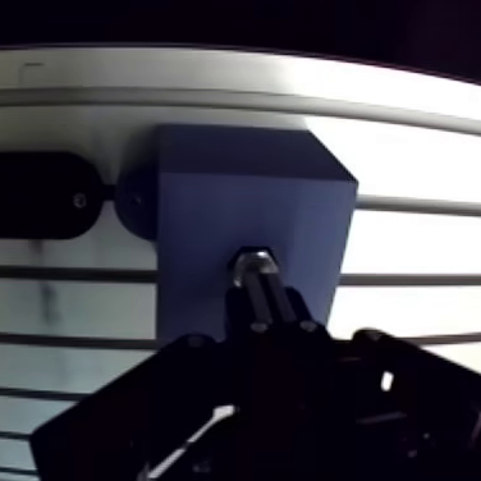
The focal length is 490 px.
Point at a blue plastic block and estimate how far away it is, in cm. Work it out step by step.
Location: (210, 205)
Edge pixels: (156, 233), (347, 236)
Span in pixels = √((347 − 156)² + (236 − 233)²) = 191 px
True span ≈ 7.4 cm
Depth = focal length × true span ÷ span in pixels = 490 × 7.4 ÷ 191 = 19.0 cm
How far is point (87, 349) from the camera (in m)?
0.300
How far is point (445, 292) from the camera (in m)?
0.283
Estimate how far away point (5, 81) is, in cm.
22.0
